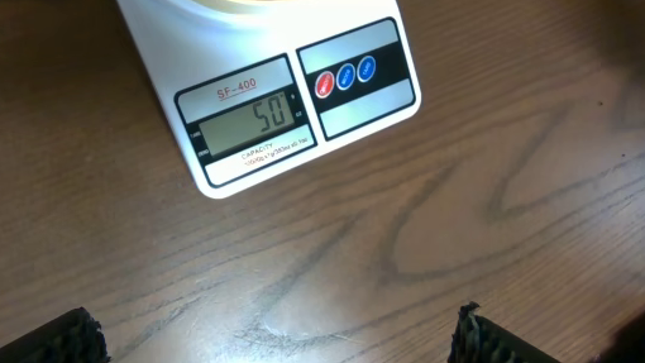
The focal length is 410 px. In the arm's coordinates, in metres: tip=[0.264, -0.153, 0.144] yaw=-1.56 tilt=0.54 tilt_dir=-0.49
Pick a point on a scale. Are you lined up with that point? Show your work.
Scale: at (283, 77)
Going straight down, the gripper lands at: (207, 253)
Error right in the picture ≈ 0.038 m
Error up in the picture ≈ 0.101 m
Picture right, in the arm's axes = (cos(yaw), sin(yaw)) = (cos(-1.56), sin(-1.56)) = (0.011, -1.000)
Picture up, in the arm's axes = (-sin(yaw), cos(yaw)) = (1.000, 0.011)
Move = error right · picture right + error up · picture up = 0.038 · (0.011, -1.000) + 0.101 · (1.000, 0.011) = (0.101, -0.037) m
New position = tip + move = (0.264, -0.153) + (0.101, -0.037) = (0.365, -0.190) m
Length of the move = √(0.101² + (-0.037)²) = 0.108 m
Lined up (within 0.02 m)? 0.108 ≥ 0.02, so no
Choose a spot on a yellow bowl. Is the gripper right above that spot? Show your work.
Yellow bowl: at (219, 1)
Going straight down, the gripper lands at: (207, 253)
Error right in the picture ≈ -0.004 m
Error up in the picture ≈ 0.120 m
Picture right, in the arm's axes = (cos(yaw), sin(yaw)) = (cos(-1.56), sin(-1.56)) = (0.011, -1.000)
Picture up, in the arm's axes = (-sin(yaw), cos(yaw)) = (1.000, 0.011)
Move = error right · picture right + error up · picture up = -0.004 · (0.011, -1.000) + 0.120 · (1.000, 0.011) = (0.120, 0.005) m
New position = tip + move = (0.264, -0.153) + (0.120, 0.005) = (0.384, -0.148) m
Length of the move = √(0.120² + 0.005²) = 0.120 m
Lined up (within 0.02 m)? 0.120 ≥ 0.02, so no
